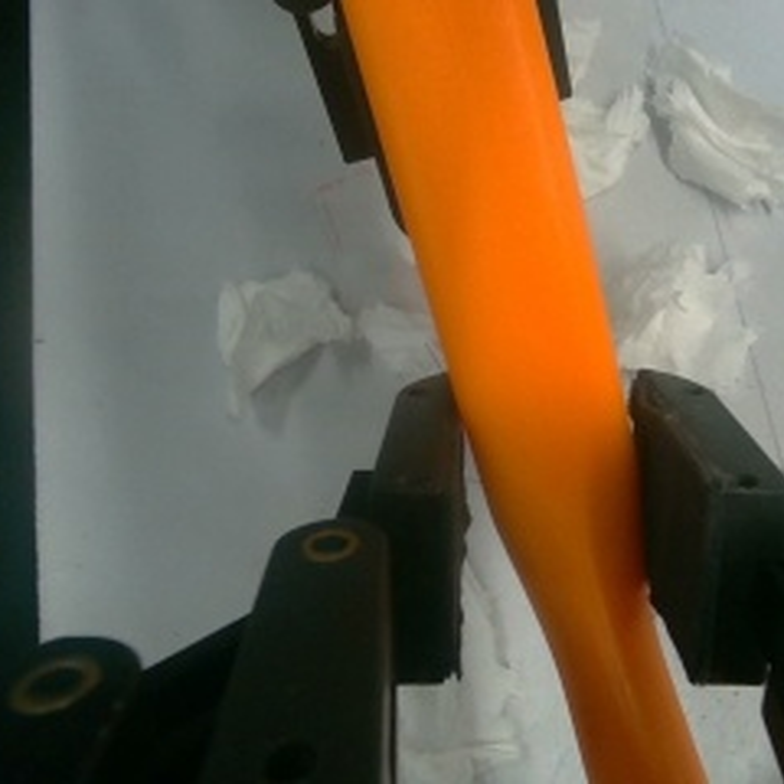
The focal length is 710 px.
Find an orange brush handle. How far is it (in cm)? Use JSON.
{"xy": [449, 53], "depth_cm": 8.1}
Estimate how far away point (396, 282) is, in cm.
20.3
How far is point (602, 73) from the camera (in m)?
0.22
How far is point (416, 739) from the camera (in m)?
0.17
